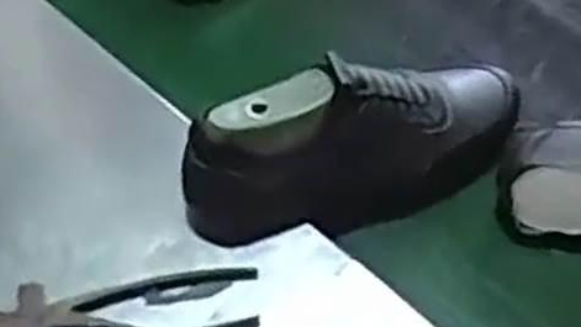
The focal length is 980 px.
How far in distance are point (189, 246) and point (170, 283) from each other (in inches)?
1.36

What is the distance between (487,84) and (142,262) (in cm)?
31.5

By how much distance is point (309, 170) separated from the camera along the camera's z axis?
763mm

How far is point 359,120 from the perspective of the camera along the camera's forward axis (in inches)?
29.65

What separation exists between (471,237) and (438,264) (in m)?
0.041

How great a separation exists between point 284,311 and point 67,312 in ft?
0.505

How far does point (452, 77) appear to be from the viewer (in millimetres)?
815

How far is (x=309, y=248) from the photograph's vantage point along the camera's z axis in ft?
2.435

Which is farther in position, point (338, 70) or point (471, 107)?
point (471, 107)

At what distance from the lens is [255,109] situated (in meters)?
0.710

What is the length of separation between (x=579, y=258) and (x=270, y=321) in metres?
0.253

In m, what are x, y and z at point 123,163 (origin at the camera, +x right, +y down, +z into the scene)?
(-0.135, 0.000, 0.831)

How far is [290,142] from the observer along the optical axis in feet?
2.361

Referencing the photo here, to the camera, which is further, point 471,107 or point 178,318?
point 471,107

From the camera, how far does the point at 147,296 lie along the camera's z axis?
2.401ft

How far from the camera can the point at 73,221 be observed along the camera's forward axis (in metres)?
0.802

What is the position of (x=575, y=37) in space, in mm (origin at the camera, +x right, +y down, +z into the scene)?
(269, -119, 905)

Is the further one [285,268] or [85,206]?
[85,206]

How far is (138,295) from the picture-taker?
0.732 meters

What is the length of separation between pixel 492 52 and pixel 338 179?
0.787 ft

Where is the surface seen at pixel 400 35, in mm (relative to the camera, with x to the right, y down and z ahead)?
(105, -122, 931)
